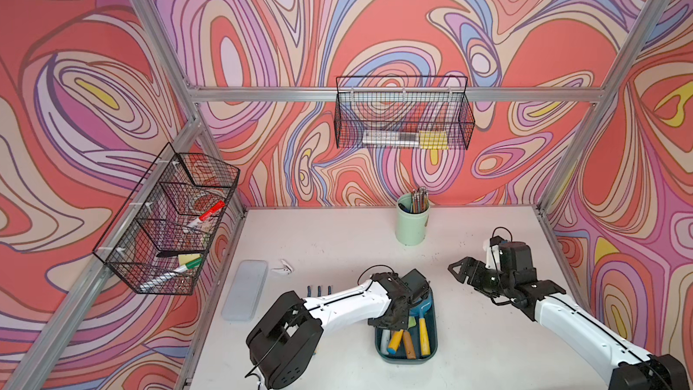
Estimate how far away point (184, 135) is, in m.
0.890
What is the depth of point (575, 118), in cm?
99.1
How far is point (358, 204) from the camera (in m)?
1.266
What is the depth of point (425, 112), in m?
0.983
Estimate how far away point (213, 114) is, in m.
0.977
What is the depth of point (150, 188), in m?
0.738
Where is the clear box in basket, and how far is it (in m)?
(403, 138), 0.835 m
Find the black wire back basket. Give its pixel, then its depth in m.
(400, 112), 0.990 m
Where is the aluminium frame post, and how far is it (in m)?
(579, 149), 1.046 m
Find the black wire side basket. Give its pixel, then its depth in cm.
(156, 244), 74.8 cm
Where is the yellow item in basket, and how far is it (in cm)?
(436, 139), 93.6 cm
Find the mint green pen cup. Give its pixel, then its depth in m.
(412, 209), 1.063 m
